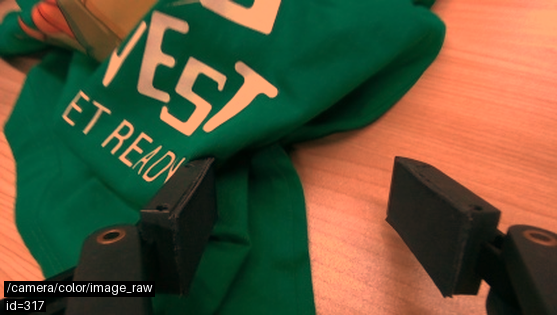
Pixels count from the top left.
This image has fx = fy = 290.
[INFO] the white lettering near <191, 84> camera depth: 4.0 in
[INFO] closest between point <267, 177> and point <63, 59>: point <267, 177>
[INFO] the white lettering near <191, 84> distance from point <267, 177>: 1.7 in
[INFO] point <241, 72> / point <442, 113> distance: 3.8 in
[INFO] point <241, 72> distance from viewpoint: 3.8 in
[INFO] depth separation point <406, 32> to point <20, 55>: 4.0 in
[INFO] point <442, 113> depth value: 5.2 in
